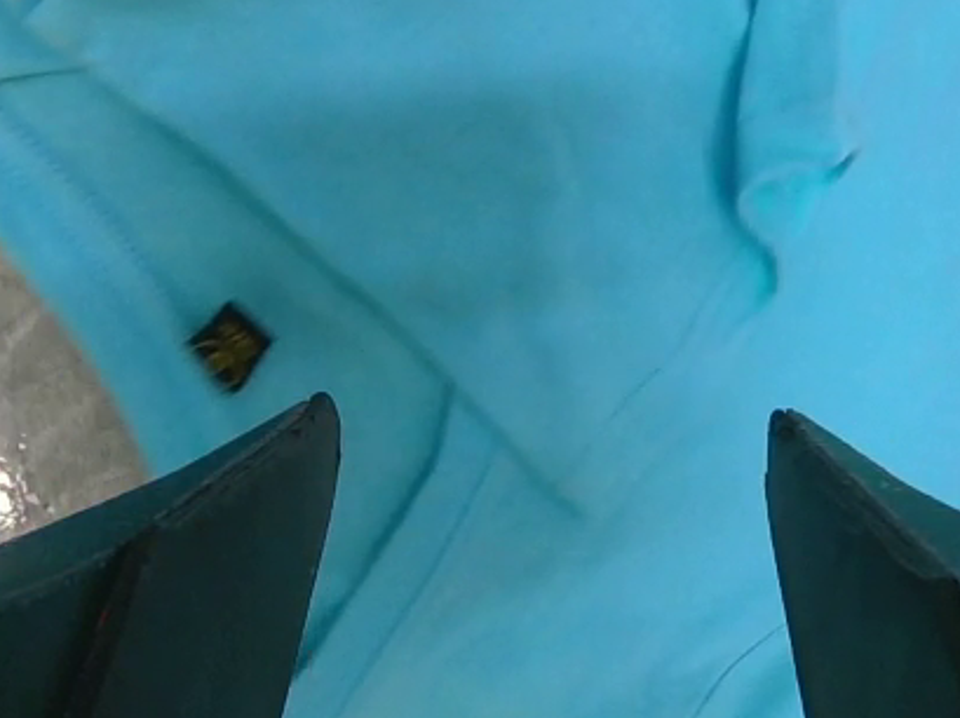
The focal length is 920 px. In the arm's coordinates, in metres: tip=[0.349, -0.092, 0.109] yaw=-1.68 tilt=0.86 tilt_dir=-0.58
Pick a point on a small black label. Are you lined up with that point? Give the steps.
Small black label: at (231, 346)
Spot straight below the gripper: (393, 339)
Gap right in the image ≈ -0.039 m
Gap up in the image ≈ 0.002 m
Image right, in the arm's axes = (cos(yaw), sin(yaw)) = (cos(-1.68), sin(-1.68)) = (-0.109, -0.994)
Image up, in the arm's axes = (-sin(yaw), cos(yaw)) = (0.994, -0.109)
Move = gap right × image right + gap up × image up = -0.039 × (-0.109, -0.994) + 0.002 × (0.994, -0.109) = (0.006, 0.039) m
Goal = tip + move = (0.349, -0.092) + (0.006, 0.039) = (0.355, -0.053) m
Length of the move = √(0.006² + 0.039²) = 0.039 m
Lined up (within 0.02 m)? 0.039 ≥ 0.02, so no
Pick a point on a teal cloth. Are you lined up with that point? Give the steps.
Teal cloth: at (613, 106)
Spot straight below the gripper: (393, 339)
Gap right in the image ≈ 0.061 m
Gap up in the image ≈ 0.060 m
Image right, in the arm's axes = (cos(yaw), sin(yaw)) = (cos(-1.68), sin(-1.68)) = (-0.109, -0.994)
Image up, in the arm's axes = (-sin(yaw), cos(yaw)) = (0.994, -0.109)
Move = gap right × image right + gap up × image up = 0.061 × (-0.109, -0.994) + 0.060 × (0.994, -0.109) = (0.053, -0.067) m
Goal = tip + move = (0.349, -0.092) + (0.053, -0.067) = (0.402, -0.159) m
Length of the move = √(0.053² + (-0.067)²) = 0.085 m
Lined up (within 0.02 m)? 0.085 ≥ 0.02, so no
